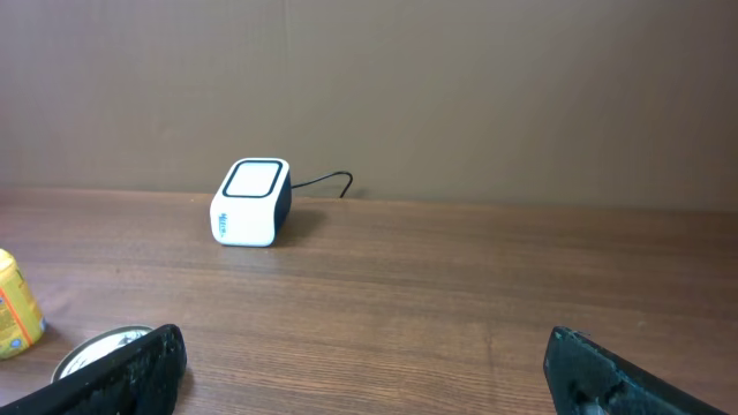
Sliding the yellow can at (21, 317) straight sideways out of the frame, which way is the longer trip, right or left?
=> Right
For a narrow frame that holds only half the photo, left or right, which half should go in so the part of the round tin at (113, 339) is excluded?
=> Right
